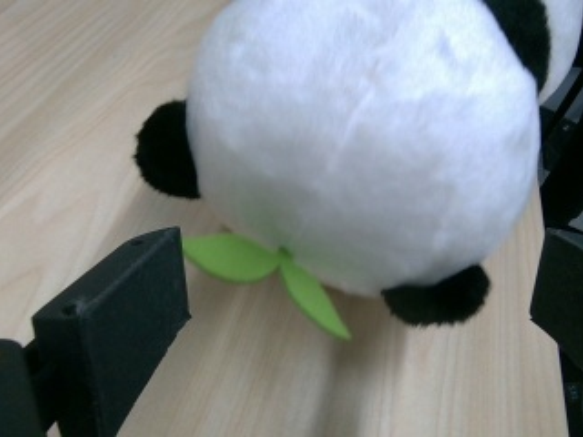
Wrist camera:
Q: The surface at [288, 119] vs the surface at [401, 381]: is the first one nearer the camera?
A: yes
Q: The surface at [4, 159] vs the surface at [399, 153]: is the first one nearer the camera?
A: no
Q: The surface at [8, 328] vs the surface at [62, 155]: is the first one nearer the camera?
A: yes
Q: Depth of the surface at [290, 310] from the viewer in mm?
A: 176 millimetres from the camera.
Q: Distance between the surface at [8, 328] and the surface at [288, 119] please
(Unit: mm)
A: Around 135 millimetres.
